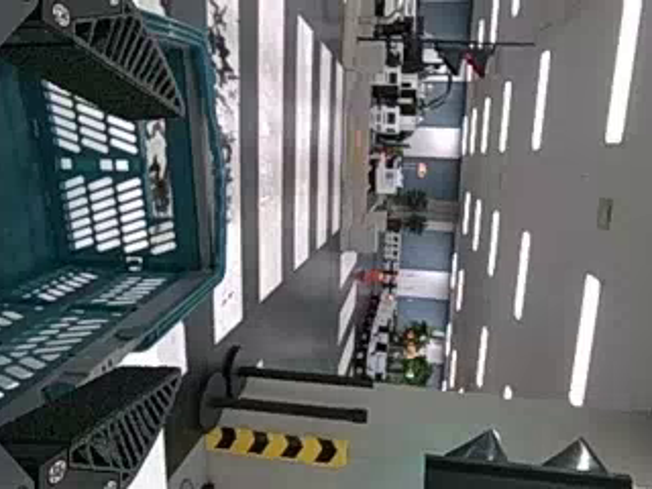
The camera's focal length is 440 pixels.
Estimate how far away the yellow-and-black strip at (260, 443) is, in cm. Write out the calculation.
True size ≈ 79.7 cm
Endpoints: (206, 436), (348, 455)
Apparent size = sqrt((348 - 206)^2 + (455 - 436)^2) = 143 px
Depth = focal length * true size / apparent size = 440 * 79.7 / 143 = 245.2 cm
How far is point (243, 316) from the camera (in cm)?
291.0
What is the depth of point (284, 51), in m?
3.379
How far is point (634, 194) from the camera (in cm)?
325.8
